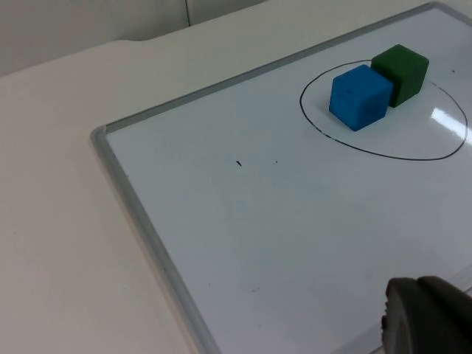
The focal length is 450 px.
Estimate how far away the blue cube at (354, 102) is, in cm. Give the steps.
True span ≈ 6.8 cm
Edge pixels: (342, 121), (376, 73)
Span in pixels = √((376 - 342)² + (121 - 73)²) = 59 px
Depth = focal length × true span / span in pixels = 450 × 6.8 / 59 = 51.9 cm
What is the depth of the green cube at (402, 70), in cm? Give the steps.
True span ≈ 6.5 cm
Edge pixels: (390, 49), (415, 94)
Span in pixels = √((415 - 390)² + (94 - 49)²) = 51 px
Depth = focal length × true span / span in pixels = 450 × 6.5 / 51 = 57.4 cm
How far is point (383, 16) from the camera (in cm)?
72.9
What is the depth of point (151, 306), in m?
0.416
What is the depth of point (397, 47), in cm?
57.2
